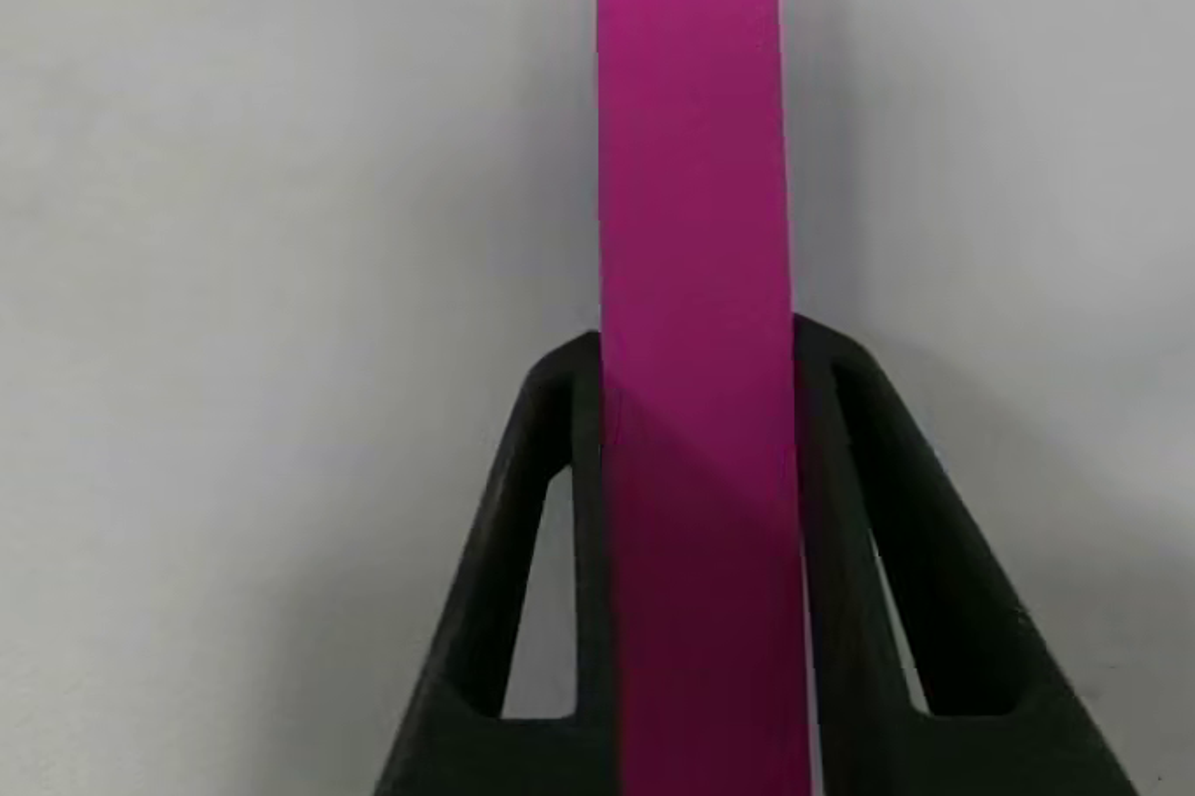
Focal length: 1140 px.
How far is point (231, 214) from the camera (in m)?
0.131
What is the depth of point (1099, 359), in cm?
13.2
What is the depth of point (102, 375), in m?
0.127
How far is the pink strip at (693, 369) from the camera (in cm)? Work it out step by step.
Real size ≈ 1.9 cm
Edge pixels: (605, 373), (792, 366)
Apparent size = √((792 - 605)² + (373 - 366)²) = 187 px
Depth = focal length · real size / apparent size = 1140 · 1.9 / 187 = 11.6 cm
